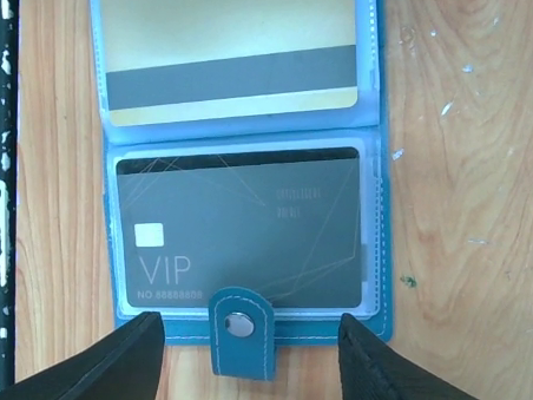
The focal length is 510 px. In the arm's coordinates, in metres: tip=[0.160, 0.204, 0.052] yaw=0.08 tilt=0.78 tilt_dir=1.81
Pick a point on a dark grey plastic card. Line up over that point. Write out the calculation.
Dark grey plastic card: at (239, 218)
Going straight down, the gripper lands at: (249, 319)
Gap right in the picture ≈ -0.008 m
Gap up in the picture ≈ 0.030 m
Picture right, in the arm's axes = (cos(yaw), sin(yaw)) = (cos(0.08), sin(0.08)) = (0.997, 0.080)
Picture up, in the arm's axes = (-sin(yaw), cos(yaw)) = (-0.080, 0.997)
Move = gap right × picture right + gap up × picture up = -0.008 × (0.997, 0.080) + 0.030 × (-0.080, 0.997) = (-0.010, 0.029) m
Goal = tip + move = (0.160, 0.204) + (-0.010, 0.029) = (0.150, 0.233) m
Length of the move = √((-0.010)² + 0.029²) = 0.031 m
Lined up before moving (within 0.02 m)? 0.031 ≥ 0.02, so no
